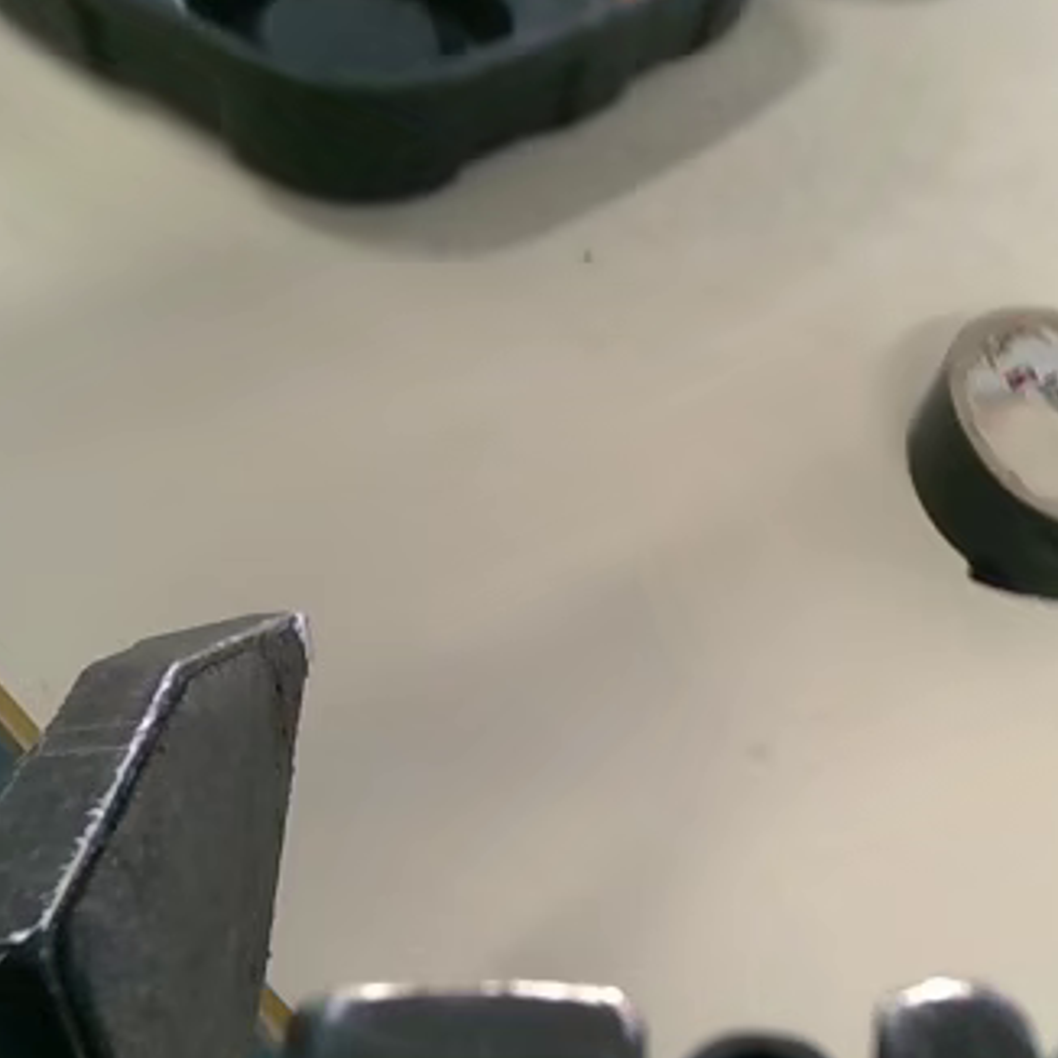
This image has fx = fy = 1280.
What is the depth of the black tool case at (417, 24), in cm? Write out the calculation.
True size ≈ 14.0 cm
Edge pixels: (24, 24), (728, 24)
Apparent size = 728 - 24 = 704 px
Depth = focal length × true size / apparent size = 1280 × 14.0 / 704 = 25.5 cm
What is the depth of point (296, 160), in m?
0.226
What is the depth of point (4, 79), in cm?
23.5
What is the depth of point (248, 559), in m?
0.180
